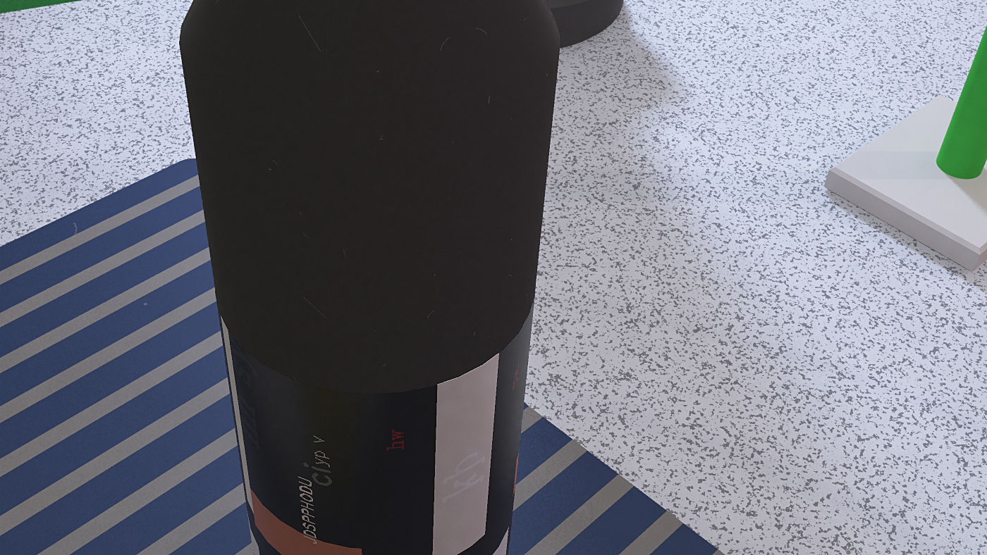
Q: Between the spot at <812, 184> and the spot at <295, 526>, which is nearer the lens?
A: the spot at <295, 526>
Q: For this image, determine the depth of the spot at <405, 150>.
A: about 24.8 cm
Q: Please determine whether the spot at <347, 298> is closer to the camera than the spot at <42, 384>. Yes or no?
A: yes
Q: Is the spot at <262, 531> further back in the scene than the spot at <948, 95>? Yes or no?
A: no
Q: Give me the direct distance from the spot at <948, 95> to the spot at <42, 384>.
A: about 52.2 cm
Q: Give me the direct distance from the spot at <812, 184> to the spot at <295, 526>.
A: about 38.2 cm
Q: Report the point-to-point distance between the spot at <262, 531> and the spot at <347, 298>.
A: about 12.1 cm
